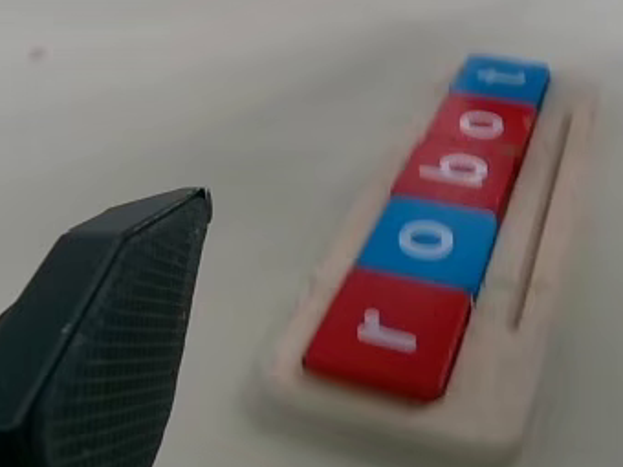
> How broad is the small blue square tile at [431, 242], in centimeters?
2.9 cm
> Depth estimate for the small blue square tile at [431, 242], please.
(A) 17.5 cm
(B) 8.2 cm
A
